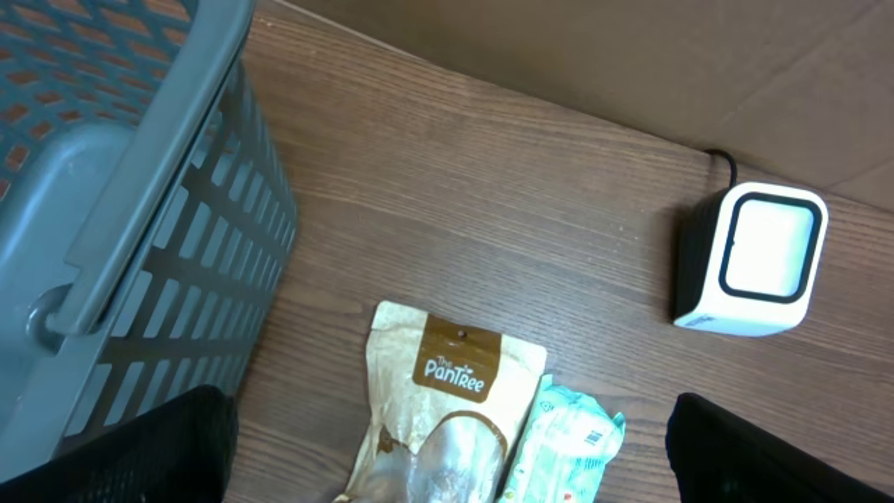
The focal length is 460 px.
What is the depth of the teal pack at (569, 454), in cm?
39.3
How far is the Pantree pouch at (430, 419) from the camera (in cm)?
37.9
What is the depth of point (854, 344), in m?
0.43
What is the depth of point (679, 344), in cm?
41.7
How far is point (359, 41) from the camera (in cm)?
46.6
